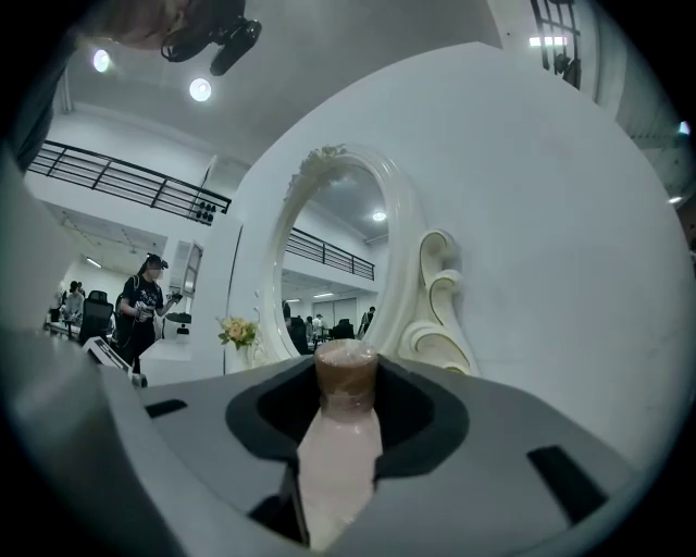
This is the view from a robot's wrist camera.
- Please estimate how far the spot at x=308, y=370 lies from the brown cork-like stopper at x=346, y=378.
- About 0.022 meters.
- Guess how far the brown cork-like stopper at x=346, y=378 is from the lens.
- About 0.084 meters.
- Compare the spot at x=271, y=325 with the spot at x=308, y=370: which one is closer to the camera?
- The spot at x=308, y=370.
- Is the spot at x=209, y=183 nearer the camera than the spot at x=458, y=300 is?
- No.
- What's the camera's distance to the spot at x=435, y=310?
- About 0.189 meters.
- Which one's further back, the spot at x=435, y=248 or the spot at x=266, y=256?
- The spot at x=266, y=256.
